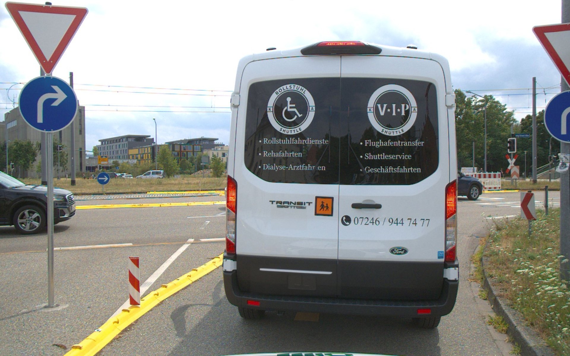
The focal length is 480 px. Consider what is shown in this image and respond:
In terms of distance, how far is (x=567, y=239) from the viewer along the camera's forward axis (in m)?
8.90

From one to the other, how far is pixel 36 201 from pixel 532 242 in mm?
10589

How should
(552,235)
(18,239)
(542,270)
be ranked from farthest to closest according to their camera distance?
(18,239) → (552,235) → (542,270)

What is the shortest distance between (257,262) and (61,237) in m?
8.17

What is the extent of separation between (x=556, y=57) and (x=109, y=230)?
32.5 ft

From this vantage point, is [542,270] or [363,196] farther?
[542,270]

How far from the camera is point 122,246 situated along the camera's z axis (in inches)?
372

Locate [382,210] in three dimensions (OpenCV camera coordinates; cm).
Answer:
(74, 27, 381)

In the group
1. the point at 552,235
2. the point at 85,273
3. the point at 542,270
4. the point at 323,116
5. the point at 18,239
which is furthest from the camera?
the point at 18,239

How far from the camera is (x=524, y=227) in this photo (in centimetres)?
1056

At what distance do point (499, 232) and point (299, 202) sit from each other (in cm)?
709

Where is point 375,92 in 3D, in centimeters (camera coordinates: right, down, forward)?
(69, -64, 387)

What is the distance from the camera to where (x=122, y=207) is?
684 inches

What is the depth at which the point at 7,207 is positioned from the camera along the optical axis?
1090cm

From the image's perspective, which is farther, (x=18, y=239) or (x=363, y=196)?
(x=18, y=239)

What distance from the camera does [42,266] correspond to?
750 centimetres

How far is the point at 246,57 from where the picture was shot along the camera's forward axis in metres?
4.08

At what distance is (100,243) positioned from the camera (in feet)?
32.2

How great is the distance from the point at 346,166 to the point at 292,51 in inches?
41.2

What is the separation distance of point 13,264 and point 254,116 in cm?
582

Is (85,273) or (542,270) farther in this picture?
(85,273)

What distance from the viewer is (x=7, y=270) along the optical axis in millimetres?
7301

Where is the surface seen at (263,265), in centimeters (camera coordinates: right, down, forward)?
(-21, 71, 391)
